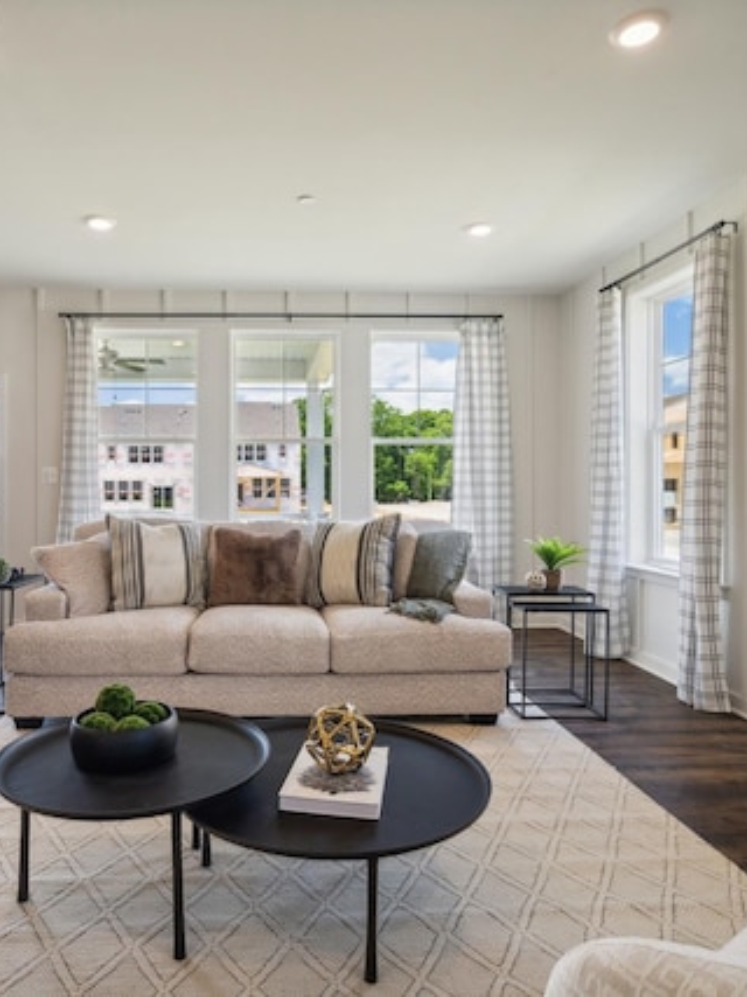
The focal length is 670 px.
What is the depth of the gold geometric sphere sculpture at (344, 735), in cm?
177.9
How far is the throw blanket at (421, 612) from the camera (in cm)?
318.8
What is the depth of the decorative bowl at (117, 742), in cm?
171.8
